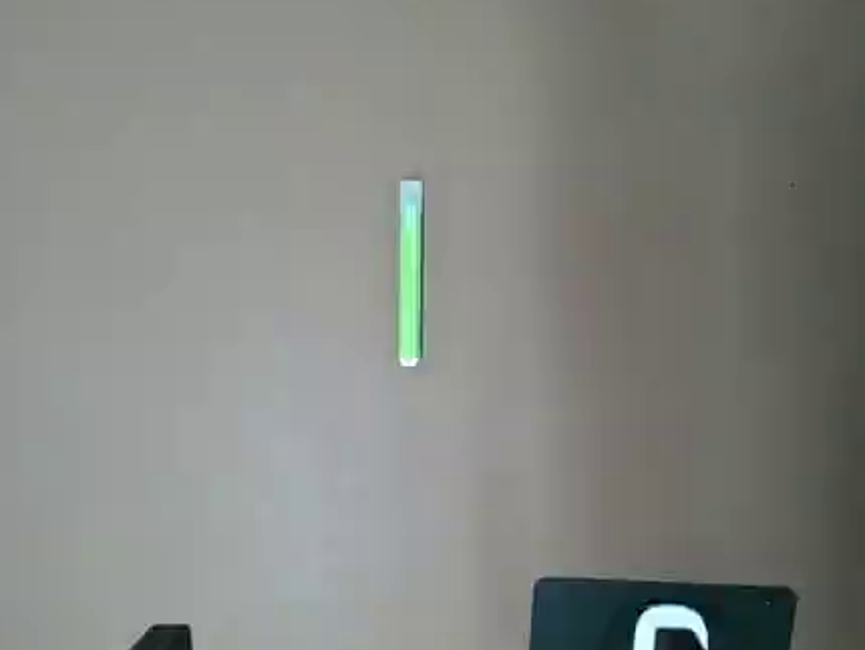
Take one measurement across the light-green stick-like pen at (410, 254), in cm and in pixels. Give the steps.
Actual size ≈ 13.3 cm
Edges: (410, 180), (410, 365)
Size in pixels = 365 - 180 = 185 px
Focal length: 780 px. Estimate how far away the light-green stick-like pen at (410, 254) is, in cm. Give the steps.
Depth = focal length · actual size / size in pixels = 780 · 13.3 / 185 = 56.1 cm
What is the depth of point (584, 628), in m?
0.614
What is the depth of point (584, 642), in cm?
61.6
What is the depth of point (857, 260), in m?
0.570
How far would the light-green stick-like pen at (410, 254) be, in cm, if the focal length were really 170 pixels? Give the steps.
Depth = focal length · actual size / size in pixels = 170 · 13.3 / 185 = 12.2 cm
